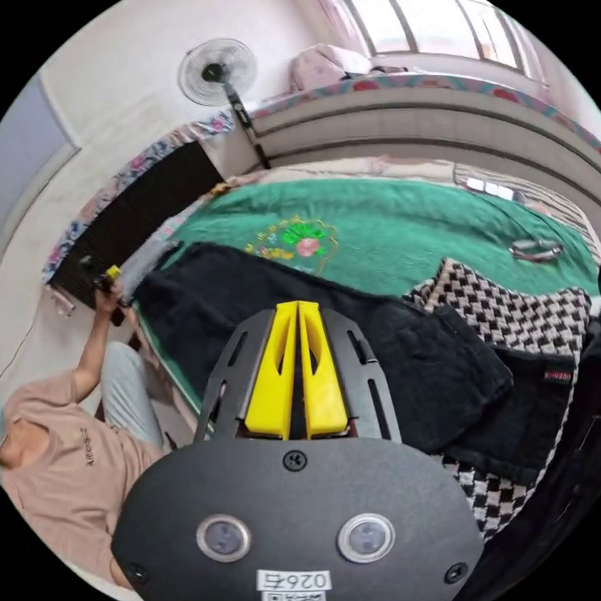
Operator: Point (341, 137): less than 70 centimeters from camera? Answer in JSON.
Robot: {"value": false}
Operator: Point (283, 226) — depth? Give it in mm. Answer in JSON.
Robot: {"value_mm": 641}
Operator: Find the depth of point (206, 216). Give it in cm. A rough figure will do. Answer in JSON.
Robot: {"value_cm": 104}
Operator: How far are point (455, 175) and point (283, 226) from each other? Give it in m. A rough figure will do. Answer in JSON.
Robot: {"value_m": 0.64}
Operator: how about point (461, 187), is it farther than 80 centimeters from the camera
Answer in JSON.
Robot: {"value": false}
